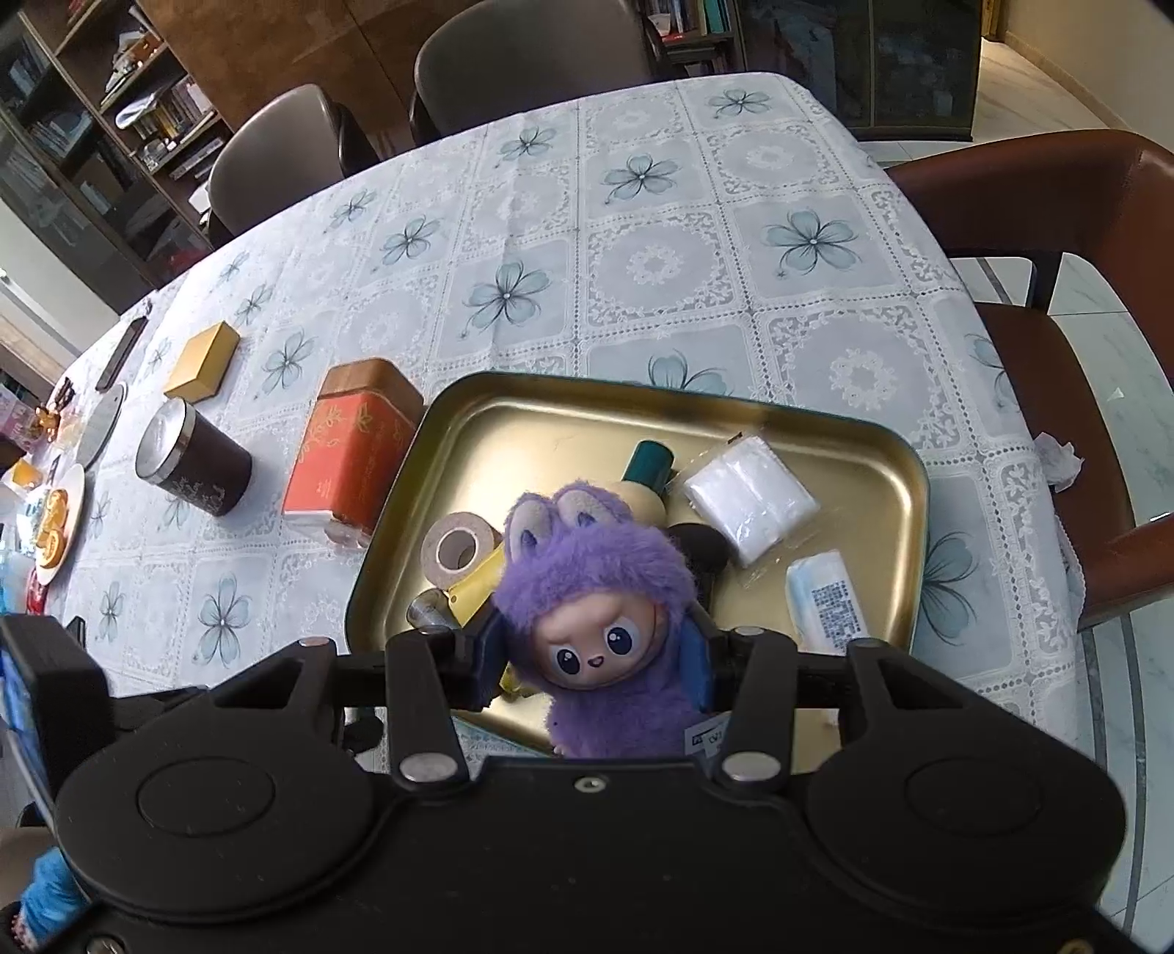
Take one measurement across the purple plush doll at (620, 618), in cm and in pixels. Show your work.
Real size ≈ 3.9 cm
Edges: (512, 623), (683, 616)
Apparent size = sqrt((683 - 512)^2 + (623 - 616)^2) = 171 px
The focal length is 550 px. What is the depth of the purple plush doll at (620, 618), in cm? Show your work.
Depth = focal length * real size / apparent size = 550 * 3.9 / 171 = 12.5 cm
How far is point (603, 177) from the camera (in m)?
0.47
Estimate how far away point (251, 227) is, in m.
1.15
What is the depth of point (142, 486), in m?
0.50
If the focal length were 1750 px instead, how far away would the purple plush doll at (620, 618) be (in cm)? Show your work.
Depth = focal length * real size / apparent size = 1750 * 3.9 / 171 = 39.9 cm
